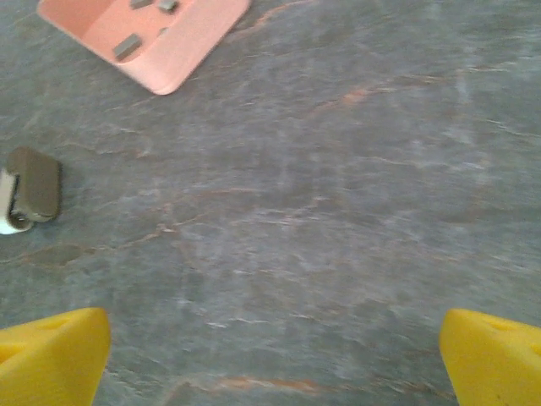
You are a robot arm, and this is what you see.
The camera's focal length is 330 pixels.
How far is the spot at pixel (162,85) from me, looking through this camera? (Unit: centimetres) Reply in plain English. The spot at pixel (162,85) lies at roughly 25.4 cm from the camera.
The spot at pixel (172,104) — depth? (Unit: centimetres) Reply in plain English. The estimated depth of the spot at pixel (172,104) from the camera is 26.1 cm.
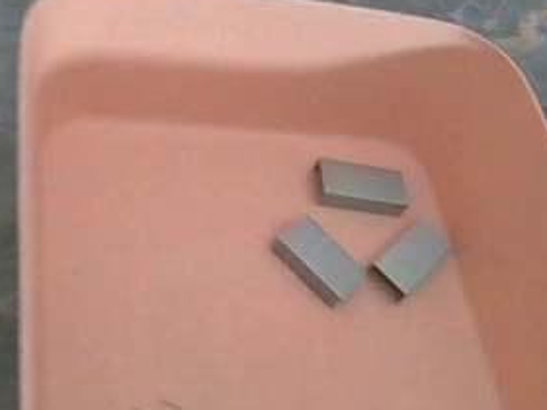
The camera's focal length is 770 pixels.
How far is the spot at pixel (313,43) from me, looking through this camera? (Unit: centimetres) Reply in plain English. The spot at pixel (313,43) lies at roughly 20.5 cm from the camera.
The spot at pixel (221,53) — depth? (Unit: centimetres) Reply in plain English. The estimated depth of the spot at pixel (221,53) from the camera is 19.9 cm.
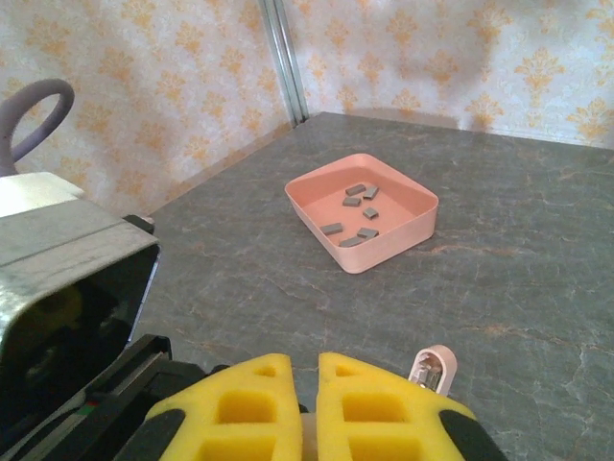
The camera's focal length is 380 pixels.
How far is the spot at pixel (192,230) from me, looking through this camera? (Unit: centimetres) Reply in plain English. The spot at pixel (192,230) lies at roughly 56.2 cm from the camera.
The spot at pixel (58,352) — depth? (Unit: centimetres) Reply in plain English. The estimated depth of the spot at pixel (58,352) from the camera is 8.4 cm.
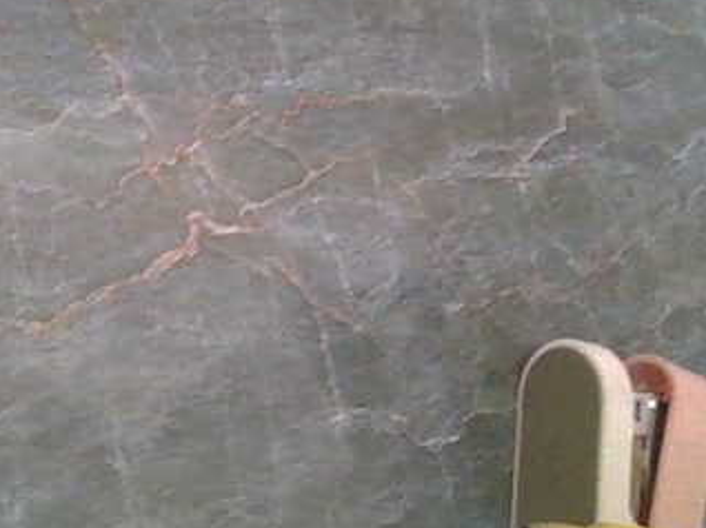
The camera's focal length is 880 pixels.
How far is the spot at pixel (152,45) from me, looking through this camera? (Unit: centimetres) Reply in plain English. The spot at pixel (152,45) lies at roughly 17.8 cm from the camera.
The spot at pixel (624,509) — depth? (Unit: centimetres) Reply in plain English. The estimated depth of the spot at pixel (624,509) from the camera is 20.1 cm.
